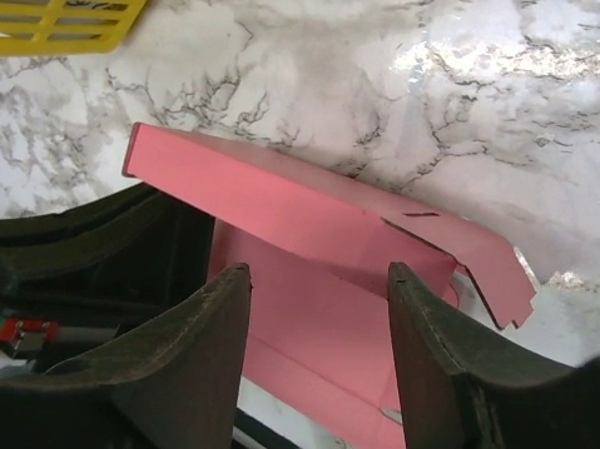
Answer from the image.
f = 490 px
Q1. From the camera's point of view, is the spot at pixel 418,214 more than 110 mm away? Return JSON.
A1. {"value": true}

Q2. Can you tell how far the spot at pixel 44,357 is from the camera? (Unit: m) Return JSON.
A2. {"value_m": 0.182}

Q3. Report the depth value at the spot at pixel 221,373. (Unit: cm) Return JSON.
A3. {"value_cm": 11.3}

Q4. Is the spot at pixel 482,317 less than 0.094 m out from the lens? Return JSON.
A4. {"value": false}

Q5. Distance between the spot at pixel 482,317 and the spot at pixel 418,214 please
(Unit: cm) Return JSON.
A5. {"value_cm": 6.8}

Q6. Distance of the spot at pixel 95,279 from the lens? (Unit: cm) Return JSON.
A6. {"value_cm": 20.7}

